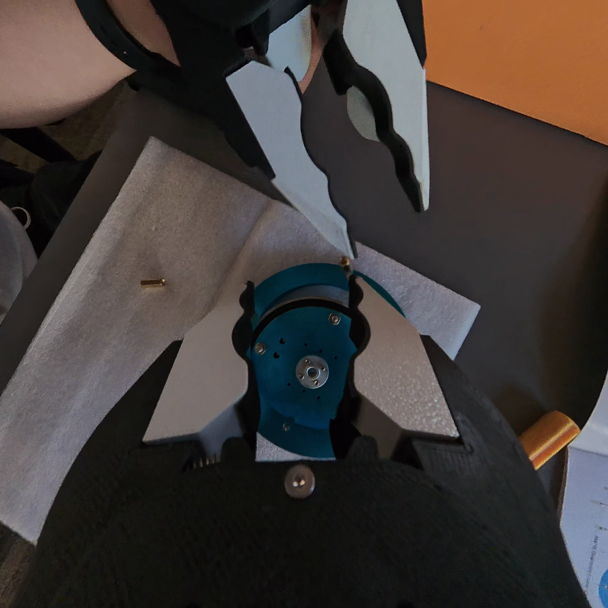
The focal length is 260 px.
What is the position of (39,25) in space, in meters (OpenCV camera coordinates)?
(-0.173, -0.182, 0.167)

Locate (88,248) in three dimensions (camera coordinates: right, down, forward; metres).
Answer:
(-0.165, -0.042, 0.196)

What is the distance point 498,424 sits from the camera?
6.4 cm

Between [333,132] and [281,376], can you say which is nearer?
[281,376]

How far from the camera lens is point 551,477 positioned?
17.6 centimetres

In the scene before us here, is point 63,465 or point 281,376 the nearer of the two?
point 281,376

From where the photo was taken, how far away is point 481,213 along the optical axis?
0.188 meters

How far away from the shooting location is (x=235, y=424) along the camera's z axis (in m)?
0.070

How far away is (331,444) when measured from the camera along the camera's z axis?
14.7cm

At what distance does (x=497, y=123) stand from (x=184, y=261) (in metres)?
0.258

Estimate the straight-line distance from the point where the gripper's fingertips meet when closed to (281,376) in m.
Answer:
0.061

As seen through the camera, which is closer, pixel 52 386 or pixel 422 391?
pixel 422 391

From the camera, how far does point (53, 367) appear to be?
0.631 feet

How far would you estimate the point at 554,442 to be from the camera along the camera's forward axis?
163 millimetres

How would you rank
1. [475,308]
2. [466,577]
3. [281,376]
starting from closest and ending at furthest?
[466,577], [281,376], [475,308]

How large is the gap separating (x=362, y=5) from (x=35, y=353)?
0.952ft

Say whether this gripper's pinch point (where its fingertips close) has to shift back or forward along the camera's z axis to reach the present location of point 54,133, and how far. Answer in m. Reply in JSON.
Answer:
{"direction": "forward", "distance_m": 0.863}

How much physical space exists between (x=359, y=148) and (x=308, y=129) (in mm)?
42

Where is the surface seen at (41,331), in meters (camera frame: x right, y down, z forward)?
(-0.200, 0.021, 0.194)

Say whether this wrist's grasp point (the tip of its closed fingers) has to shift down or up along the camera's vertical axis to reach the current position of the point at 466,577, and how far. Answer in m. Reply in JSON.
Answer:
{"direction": "down", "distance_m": 0.055}

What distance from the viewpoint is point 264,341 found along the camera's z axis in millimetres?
163

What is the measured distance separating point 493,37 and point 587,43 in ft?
0.154

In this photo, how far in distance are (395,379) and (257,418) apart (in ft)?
0.146

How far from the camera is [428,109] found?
0.639ft

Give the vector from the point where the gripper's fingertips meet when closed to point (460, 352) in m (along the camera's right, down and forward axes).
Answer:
(0.114, 0.048, 0.030)

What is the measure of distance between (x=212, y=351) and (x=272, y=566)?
5.9 cm

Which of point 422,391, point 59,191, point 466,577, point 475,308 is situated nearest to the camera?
point 466,577
